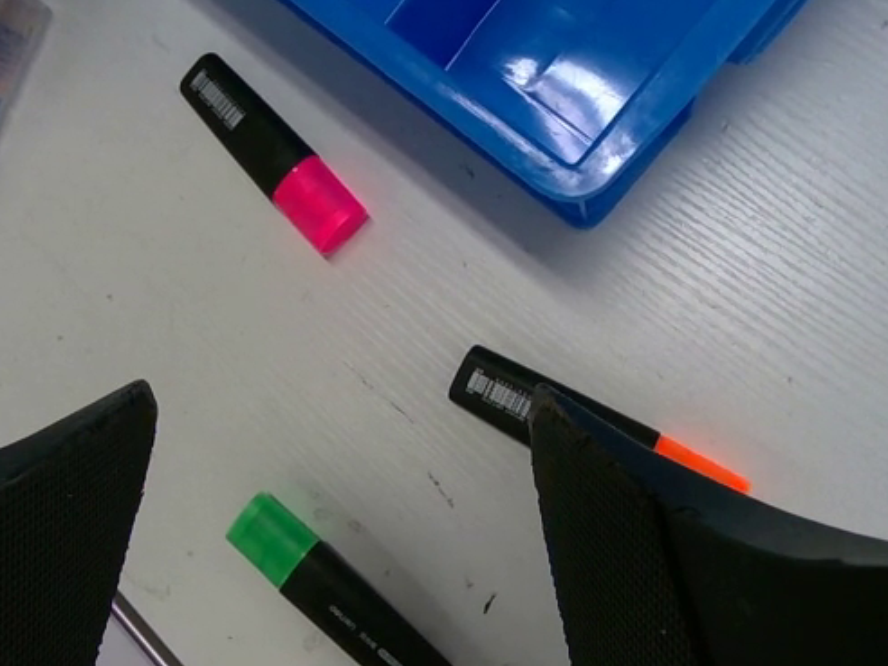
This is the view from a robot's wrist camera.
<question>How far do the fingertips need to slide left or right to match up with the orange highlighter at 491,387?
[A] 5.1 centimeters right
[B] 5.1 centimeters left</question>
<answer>[A] 5.1 centimeters right</answer>
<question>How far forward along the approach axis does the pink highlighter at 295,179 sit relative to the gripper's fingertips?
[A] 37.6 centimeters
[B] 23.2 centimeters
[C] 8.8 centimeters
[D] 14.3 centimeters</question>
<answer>[D] 14.3 centimeters</answer>
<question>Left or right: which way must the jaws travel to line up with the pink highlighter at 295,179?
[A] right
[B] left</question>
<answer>[B] left</answer>
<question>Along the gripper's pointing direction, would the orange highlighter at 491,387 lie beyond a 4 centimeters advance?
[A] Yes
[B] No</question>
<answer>[A] Yes</answer>
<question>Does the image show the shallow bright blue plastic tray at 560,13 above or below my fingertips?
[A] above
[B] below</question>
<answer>[A] above</answer>
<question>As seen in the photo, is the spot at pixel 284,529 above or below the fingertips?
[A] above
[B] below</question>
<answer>[B] below</answer>
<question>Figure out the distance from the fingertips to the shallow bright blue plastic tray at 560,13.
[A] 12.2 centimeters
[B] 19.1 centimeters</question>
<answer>[B] 19.1 centimeters</answer>
